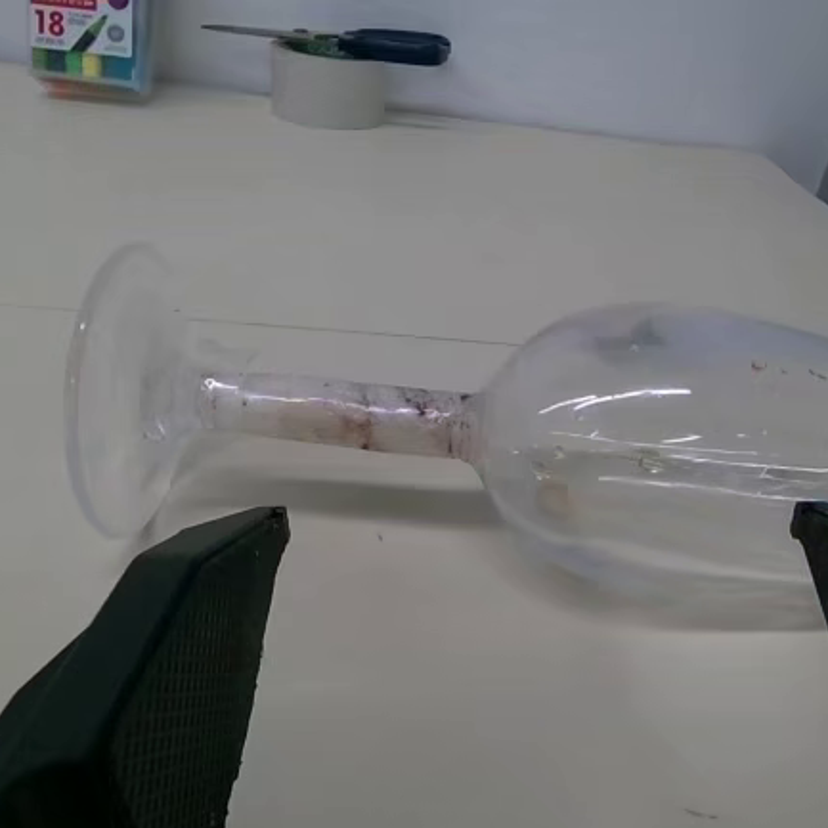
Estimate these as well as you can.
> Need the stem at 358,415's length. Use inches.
It's about 2.8 in long.
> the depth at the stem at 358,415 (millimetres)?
Estimated at 191 mm.
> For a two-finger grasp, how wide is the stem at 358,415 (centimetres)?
It's about 1.6 cm across.
